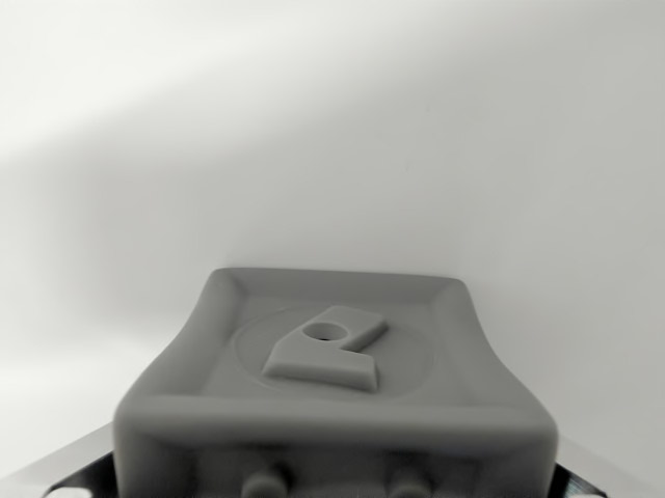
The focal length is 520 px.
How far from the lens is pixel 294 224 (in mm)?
111

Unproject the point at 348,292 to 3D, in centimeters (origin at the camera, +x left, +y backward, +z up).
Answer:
(-0.2, -11.0, -0.9)

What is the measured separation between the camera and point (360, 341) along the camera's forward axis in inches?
3.45

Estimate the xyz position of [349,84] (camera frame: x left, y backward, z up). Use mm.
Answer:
(-2, -103, 33)

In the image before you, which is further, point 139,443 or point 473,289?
point 473,289

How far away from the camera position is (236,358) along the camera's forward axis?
3.24 inches

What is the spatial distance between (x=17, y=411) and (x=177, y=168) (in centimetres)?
7.2

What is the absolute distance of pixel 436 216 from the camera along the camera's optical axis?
0.364 ft

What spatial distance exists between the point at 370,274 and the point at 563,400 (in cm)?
5.6

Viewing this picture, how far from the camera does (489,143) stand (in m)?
0.106

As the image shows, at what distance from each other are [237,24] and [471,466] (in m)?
0.086

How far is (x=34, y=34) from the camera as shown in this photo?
0.101 metres

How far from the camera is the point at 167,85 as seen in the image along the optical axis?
103mm

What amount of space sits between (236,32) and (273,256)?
0.148 feet

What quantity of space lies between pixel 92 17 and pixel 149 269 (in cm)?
5.1

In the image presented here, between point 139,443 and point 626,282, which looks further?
point 626,282

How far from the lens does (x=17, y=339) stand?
0.392 feet

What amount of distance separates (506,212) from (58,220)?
94 millimetres

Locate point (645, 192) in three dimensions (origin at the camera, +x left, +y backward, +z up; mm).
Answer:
(-63, -109, 12)

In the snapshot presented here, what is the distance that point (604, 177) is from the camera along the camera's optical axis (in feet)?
0.355
